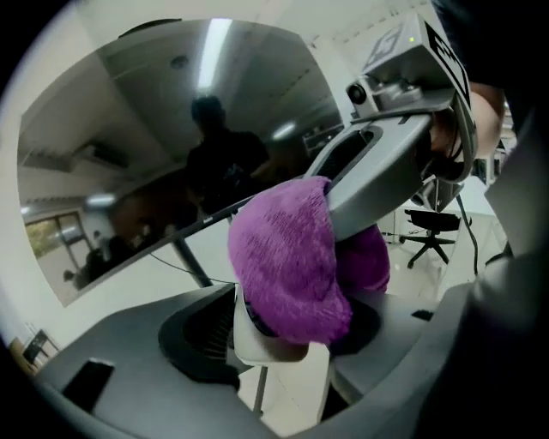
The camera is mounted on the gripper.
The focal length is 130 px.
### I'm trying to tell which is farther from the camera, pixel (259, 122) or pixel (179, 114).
Pixel (259, 122).

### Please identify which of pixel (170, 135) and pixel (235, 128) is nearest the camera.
Pixel (170, 135).

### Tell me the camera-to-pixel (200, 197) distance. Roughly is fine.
Around 26 centimeters.

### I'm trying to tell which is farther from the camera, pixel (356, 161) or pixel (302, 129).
Pixel (302, 129).

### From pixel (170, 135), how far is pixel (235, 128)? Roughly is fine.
Around 15 centimeters.

